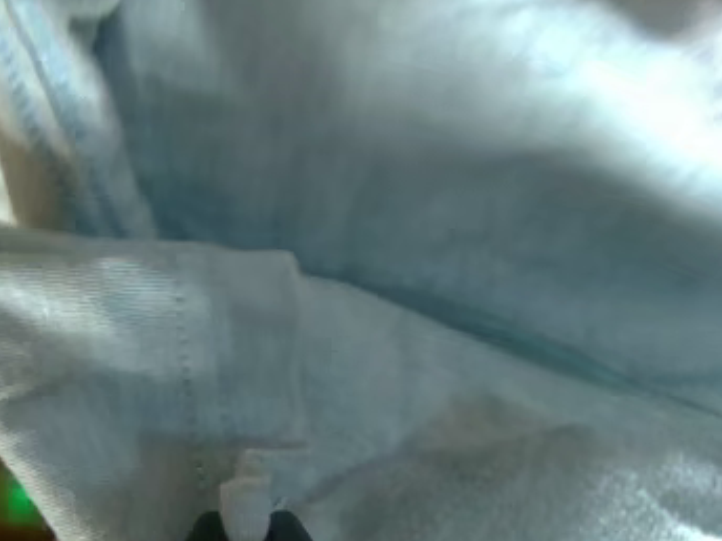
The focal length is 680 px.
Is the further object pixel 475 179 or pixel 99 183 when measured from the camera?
pixel 475 179

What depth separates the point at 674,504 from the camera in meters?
0.204

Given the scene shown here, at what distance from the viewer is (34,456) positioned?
113mm

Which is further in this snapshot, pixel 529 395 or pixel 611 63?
pixel 529 395

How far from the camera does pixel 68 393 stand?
0.389 feet

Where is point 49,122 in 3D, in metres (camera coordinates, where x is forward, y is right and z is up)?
(0.129, -0.062, 0.030)

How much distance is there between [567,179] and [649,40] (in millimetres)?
36

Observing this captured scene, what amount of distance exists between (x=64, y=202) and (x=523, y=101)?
0.346ft

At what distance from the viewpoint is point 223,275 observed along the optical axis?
0.135 m

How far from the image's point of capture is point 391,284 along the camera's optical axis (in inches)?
7.24

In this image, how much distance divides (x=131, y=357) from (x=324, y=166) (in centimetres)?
6.7

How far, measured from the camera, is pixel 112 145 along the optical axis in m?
0.138

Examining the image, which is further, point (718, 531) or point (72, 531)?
point (718, 531)

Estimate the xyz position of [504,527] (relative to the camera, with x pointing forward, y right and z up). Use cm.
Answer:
(17.7, 3.6, -6.5)

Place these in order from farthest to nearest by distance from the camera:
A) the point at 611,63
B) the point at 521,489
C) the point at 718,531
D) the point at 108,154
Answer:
the point at 718,531 > the point at 521,489 > the point at 611,63 > the point at 108,154

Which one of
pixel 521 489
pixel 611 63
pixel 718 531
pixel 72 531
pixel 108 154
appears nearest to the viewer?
pixel 72 531

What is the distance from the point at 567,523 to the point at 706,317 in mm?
74

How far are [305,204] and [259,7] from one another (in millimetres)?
47

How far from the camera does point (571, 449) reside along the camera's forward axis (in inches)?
7.58

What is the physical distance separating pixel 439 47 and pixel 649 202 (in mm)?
74

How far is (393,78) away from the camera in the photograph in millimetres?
155

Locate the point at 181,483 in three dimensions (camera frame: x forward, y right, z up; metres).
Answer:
(0.122, -0.033, -0.040)

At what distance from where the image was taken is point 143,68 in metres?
0.142
